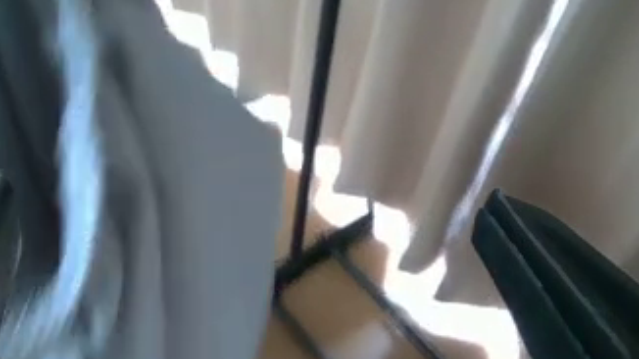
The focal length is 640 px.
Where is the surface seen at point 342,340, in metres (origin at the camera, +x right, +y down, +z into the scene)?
(0.036, 0.277, 1.090)

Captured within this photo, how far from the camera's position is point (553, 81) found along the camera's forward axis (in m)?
0.73

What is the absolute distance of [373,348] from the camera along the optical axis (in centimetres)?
108.6

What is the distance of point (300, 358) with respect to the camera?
1070 mm

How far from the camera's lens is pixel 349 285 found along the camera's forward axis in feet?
3.77

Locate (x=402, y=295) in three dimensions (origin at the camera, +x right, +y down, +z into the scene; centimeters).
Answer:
(14.0, 20.4, 113.6)

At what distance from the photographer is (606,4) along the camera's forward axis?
0.64 m

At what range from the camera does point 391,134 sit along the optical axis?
0.95m

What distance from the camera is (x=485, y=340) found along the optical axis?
1.09 m

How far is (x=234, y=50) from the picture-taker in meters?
1.07

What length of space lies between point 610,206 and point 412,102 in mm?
266

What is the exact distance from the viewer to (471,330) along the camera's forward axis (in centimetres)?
109.5

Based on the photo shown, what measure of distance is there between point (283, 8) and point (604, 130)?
1.476 feet

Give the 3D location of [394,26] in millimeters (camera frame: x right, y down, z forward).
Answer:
(85, -182, 807)
